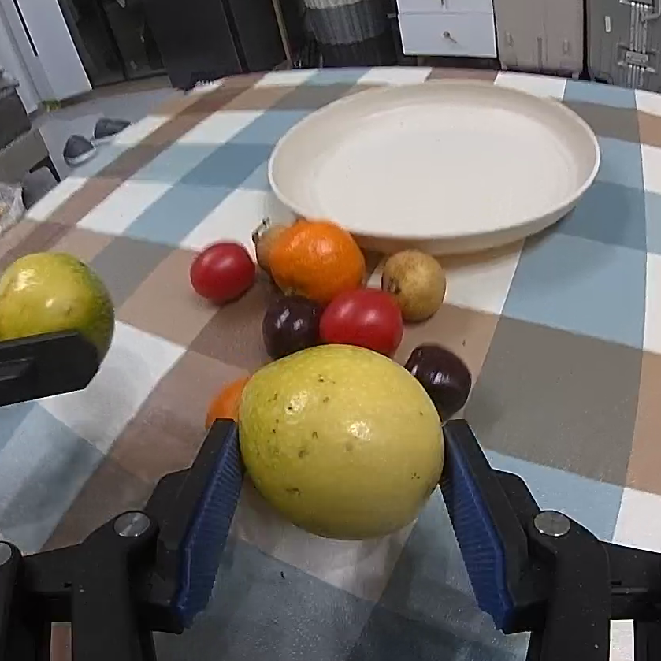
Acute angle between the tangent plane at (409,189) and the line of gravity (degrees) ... 89 degrees
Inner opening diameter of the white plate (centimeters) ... 19.1 cm
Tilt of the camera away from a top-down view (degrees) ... 44 degrees
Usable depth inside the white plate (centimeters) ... 2.5 cm
